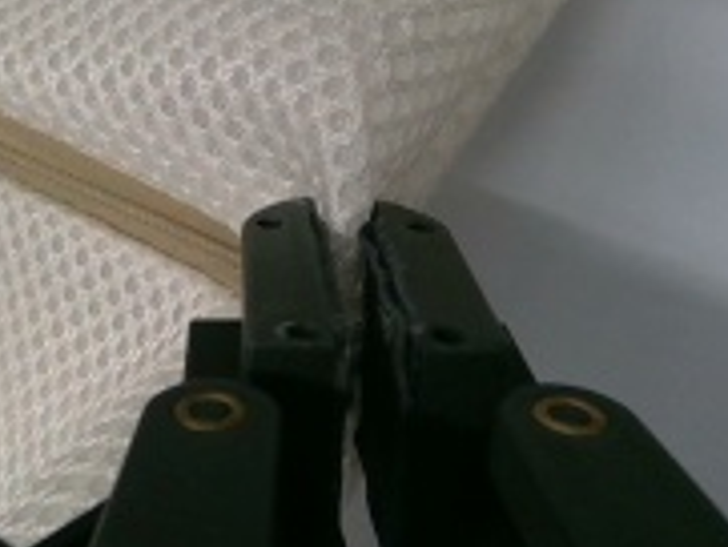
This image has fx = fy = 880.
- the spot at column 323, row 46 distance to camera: 4.1in
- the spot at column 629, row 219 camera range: 5.0in
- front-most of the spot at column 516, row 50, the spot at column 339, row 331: the spot at column 339, row 331
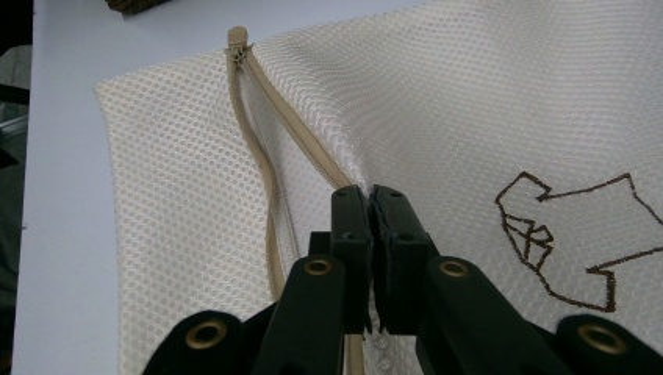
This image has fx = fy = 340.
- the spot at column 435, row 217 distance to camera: 6.4in
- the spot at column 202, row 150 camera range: 7.2in
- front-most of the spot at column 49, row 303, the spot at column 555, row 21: the spot at column 49, row 303
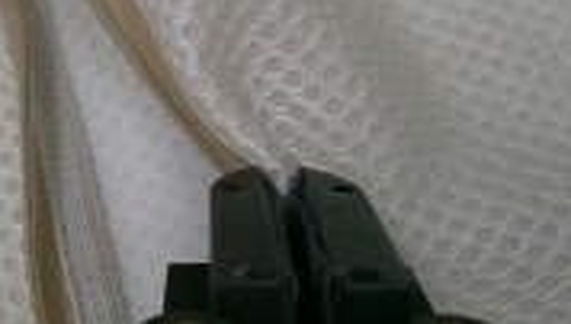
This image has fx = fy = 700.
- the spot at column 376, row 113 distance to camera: 4.3in
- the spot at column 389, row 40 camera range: 4.6in
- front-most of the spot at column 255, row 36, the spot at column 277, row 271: the spot at column 277, row 271
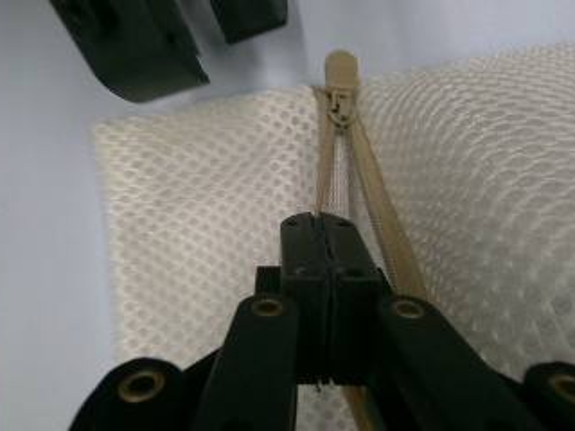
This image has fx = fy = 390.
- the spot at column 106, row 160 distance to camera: 5.1in
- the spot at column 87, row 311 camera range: 4.7in
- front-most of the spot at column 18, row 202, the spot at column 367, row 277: the spot at column 367, row 277
